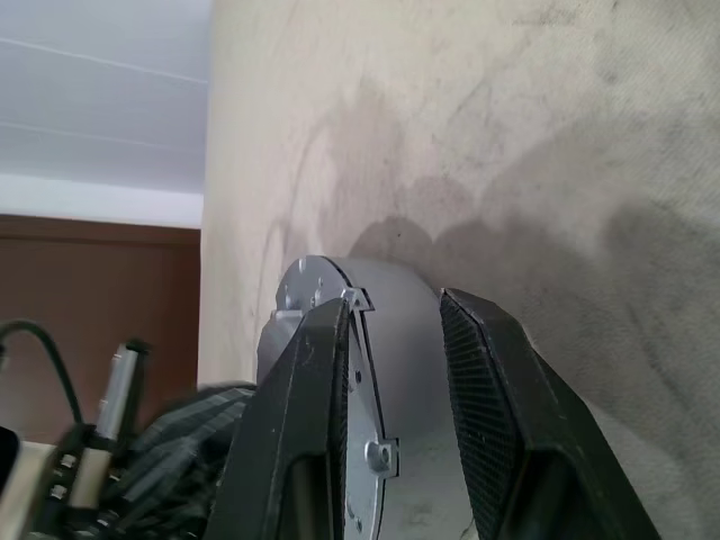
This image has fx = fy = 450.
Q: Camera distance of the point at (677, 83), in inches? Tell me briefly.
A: The z-distance from the camera to the point at (677, 83) is 3.0 inches.
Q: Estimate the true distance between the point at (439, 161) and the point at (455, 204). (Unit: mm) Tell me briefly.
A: The real-world distance between the point at (439, 161) and the point at (455, 204) is approximately 17 millimeters.
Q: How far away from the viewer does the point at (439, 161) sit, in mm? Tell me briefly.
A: From the viewpoint of this photo, the point at (439, 161) is 141 millimeters away.
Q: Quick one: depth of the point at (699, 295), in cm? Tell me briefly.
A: Looking through the camera, the point at (699, 295) is about 7.2 centimeters away.
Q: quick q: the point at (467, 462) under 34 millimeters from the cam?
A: Nope.
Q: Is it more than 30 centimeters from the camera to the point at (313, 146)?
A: Nope.
